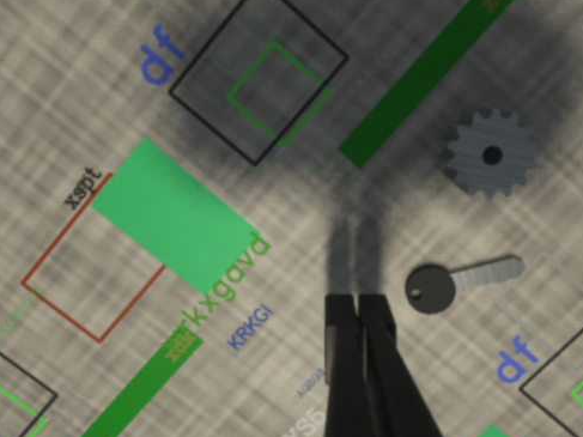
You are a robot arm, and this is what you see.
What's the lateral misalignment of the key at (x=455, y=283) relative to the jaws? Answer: The left/right gap between the gripper fingers and the key at (x=455, y=283) measures 0.038 meters to the right.
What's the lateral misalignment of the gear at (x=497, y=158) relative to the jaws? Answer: The left/right gap between the gripper fingers and the gear at (x=497, y=158) measures 0.047 meters to the right.
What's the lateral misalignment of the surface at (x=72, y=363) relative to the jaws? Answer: The left/right gap between the gripper fingers and the surface at (x=72, y=363) measures 0.108 meters to the left.
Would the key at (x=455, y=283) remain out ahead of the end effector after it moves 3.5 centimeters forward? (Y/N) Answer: N
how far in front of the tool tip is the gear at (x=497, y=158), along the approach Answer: Along where the gripper points, the separation between its tips and the gear at (x=497, y=158) is 0.006 meters.
